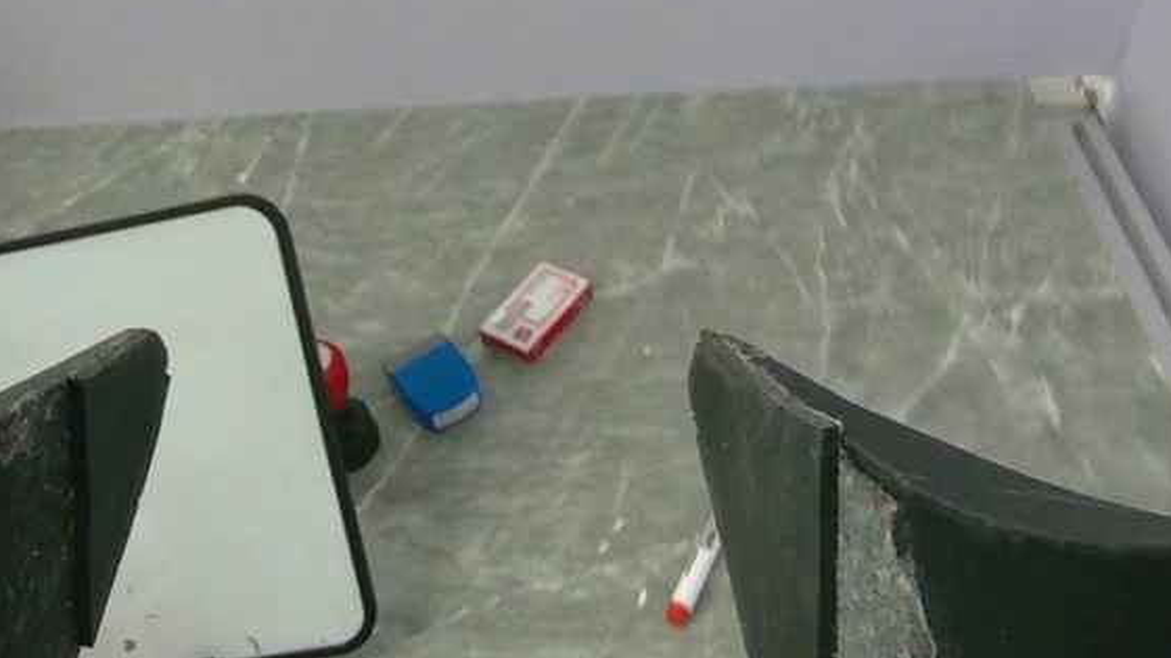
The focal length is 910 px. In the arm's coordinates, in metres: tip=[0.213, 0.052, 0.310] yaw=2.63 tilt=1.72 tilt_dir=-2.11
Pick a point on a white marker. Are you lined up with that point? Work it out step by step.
White marker: at (689, 606)
Where the gripper would land if lowered vertically: below the image
Offset right in the image: about 0.057 m
Offset up in the image: about 0.099 m
Image right, in the arm's axes = (cos(yaw), sin(yaw)) = (cos(2.63), sin(2.63)) = (-0.872, 0.490)
Image up, in the arm's axes = (-sin(yaw), cos(yaw)) = (-0.490, -0.872)
Move = offset right * image right + offset up * image up = 0.057 * (-0.872, 0.490) + 0.099 * (-0.490, -0.872) = (-0.098, -0.058) m
New position = tip + move = (0.213, 0.052) + (-0.098, -0.058) = (0.115, -0.006) m
Length of the move = sqrt((-0.098)^2 + (-0.058)^2) = 0.114 m
Lined up (within 0.02 m)? 0.114 >= 0.02, so no
